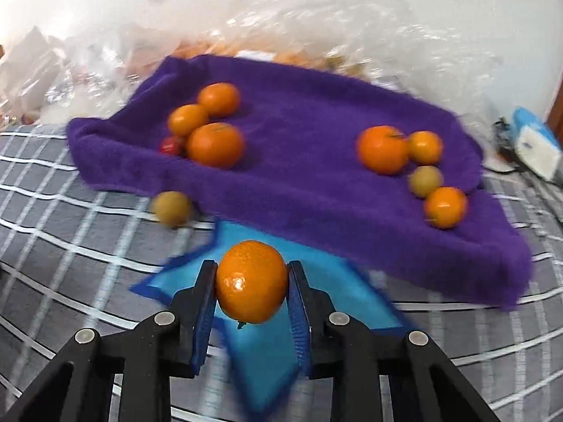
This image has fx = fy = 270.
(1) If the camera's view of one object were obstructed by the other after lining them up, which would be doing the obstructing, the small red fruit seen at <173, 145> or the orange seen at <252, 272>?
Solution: the orange
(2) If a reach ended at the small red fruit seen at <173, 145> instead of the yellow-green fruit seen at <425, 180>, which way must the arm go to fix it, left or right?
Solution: right
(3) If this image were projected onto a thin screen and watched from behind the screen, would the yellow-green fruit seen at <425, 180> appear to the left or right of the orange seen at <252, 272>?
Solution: left
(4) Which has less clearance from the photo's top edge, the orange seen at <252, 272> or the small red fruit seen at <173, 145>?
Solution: the small red fruit
